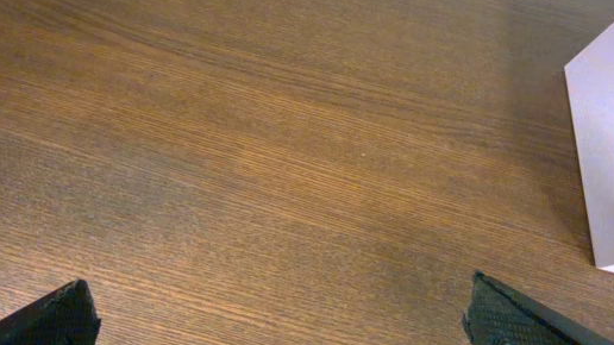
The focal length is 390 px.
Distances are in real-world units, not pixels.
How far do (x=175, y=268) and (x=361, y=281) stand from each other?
11.6cm

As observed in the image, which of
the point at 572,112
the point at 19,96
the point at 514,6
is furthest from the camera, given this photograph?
the point at 514,6

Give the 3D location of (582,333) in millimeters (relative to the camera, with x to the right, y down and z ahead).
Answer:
(46, 27, 68)

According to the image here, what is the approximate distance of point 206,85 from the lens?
11.74 inches

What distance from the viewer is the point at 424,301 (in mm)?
250

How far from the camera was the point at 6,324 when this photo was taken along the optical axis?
68 mm

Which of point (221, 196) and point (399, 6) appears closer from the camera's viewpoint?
point (221, 196)

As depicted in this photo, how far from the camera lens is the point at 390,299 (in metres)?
0.247

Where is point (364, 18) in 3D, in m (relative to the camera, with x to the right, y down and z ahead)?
(0.053, -0.142, 0.356)

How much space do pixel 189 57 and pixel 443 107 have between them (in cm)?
21.2

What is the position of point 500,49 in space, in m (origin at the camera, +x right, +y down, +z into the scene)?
(0.179, -0.114, 0.364)

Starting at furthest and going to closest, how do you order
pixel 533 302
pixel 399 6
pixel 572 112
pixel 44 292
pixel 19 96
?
pixel 399 6 > pixel 572 112 > pixel 19 96 > pixel 44 292 > pixel 533 302

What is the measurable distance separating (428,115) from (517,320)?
25.5 centimetres

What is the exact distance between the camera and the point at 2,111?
0.262 m

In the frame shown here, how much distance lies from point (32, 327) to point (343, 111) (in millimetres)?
261

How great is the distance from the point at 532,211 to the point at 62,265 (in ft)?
1.051

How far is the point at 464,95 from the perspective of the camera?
332mm

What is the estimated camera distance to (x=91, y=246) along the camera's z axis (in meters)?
0.232

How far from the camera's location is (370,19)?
35.7 cm

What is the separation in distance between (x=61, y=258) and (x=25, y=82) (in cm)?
14.3

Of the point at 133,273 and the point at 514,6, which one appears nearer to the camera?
the point at 133,273

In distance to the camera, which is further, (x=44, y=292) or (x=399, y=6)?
(x=399, y=6)

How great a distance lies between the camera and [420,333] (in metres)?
0.241
